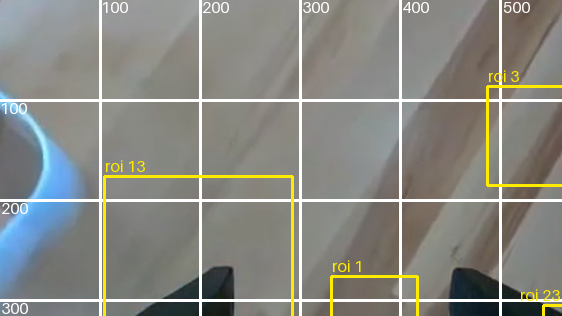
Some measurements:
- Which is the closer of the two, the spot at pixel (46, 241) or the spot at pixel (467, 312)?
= spot at pixel (467, 312)
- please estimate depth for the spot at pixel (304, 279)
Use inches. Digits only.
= 10.6
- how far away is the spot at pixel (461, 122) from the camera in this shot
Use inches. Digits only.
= 11.6
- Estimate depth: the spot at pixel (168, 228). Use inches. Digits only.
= 10.6
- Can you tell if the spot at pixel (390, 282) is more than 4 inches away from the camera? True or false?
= True.
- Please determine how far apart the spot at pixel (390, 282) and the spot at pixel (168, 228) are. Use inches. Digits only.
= 4.9
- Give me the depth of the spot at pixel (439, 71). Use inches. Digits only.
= 11.8
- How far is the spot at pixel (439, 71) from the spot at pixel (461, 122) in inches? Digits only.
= 1.3
